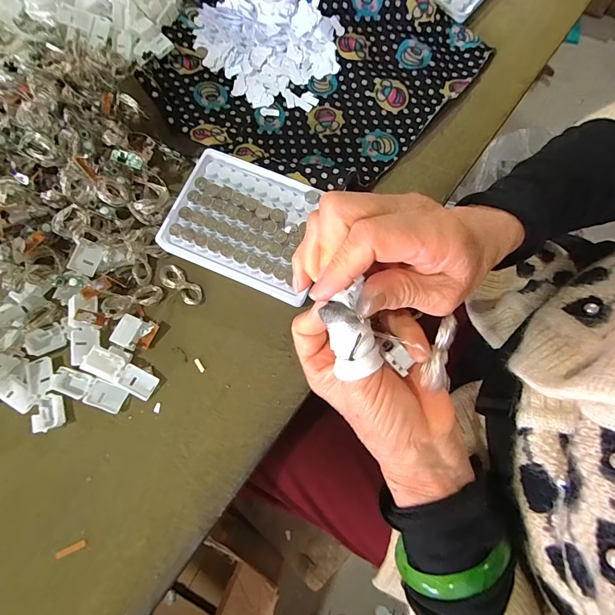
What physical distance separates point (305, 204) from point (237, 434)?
0.191 metres

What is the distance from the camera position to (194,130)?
31.9cm

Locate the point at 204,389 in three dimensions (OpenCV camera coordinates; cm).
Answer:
(-8.1, 6.5, 28.0)

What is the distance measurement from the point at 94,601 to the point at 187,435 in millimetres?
125

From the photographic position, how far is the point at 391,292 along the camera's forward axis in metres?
0.186

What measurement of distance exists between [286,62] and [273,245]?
195mm

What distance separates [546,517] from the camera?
0.210 meters

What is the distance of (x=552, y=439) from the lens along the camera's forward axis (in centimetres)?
21.5

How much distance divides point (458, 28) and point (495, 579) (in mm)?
458

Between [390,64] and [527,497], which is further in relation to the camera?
[390,64]

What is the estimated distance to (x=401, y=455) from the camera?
8.22 inches

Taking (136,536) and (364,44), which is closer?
(136,536)

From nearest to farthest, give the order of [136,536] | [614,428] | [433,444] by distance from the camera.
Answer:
[614,428] → [433,444] → [136,536]

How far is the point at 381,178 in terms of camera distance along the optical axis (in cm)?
31.5

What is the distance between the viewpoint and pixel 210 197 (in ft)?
0.949

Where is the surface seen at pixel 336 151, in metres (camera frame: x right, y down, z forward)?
(0.027, -0.141, 0.321)

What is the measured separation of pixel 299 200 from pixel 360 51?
0.169m

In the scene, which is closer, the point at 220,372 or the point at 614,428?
the point at 614,428

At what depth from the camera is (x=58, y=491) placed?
270mm

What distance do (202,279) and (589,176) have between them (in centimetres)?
29.7

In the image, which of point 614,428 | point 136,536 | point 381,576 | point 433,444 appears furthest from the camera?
point 381,576

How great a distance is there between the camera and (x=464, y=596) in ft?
0.678

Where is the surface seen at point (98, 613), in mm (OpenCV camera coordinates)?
(-146, 214, 248)
